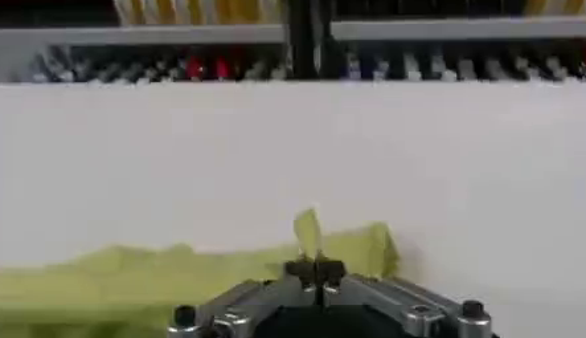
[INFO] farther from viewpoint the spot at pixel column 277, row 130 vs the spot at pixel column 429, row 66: spot at pixel column 429, row 66
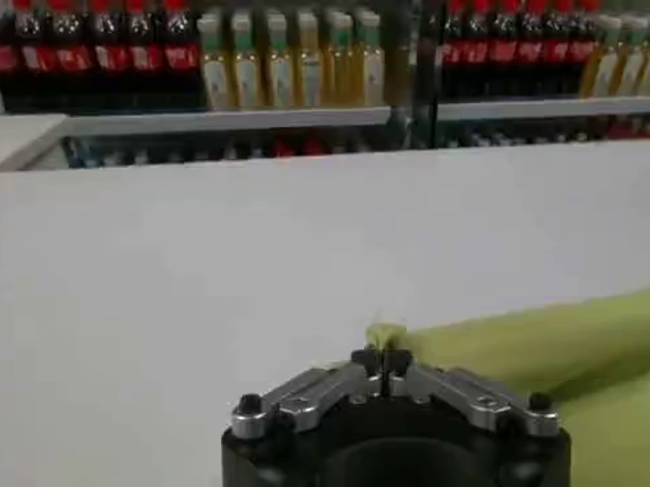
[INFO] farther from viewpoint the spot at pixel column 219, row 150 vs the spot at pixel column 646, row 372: spot at pixel column 219, row 150
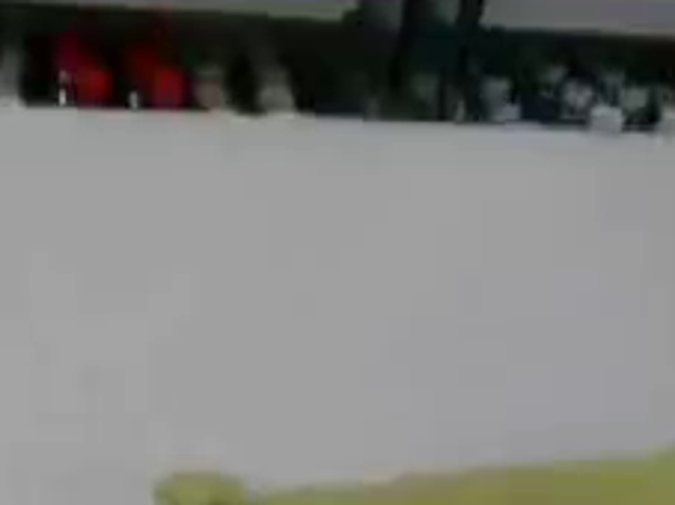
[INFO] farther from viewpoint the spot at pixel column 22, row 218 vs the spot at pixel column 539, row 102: spot at pixel column 539, row 102
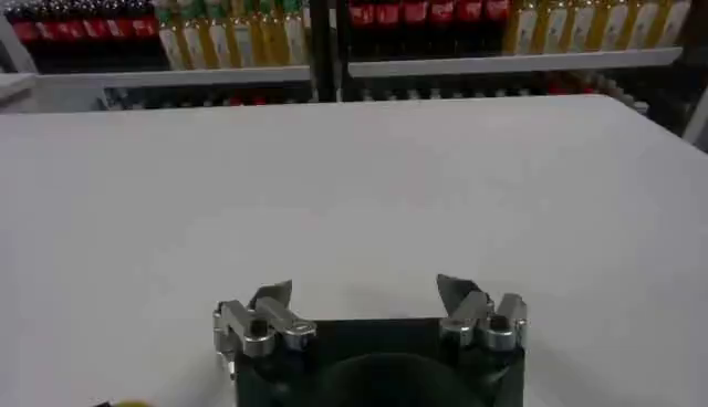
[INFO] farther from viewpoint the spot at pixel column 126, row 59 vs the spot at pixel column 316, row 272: spot at pixel column 126, row 59
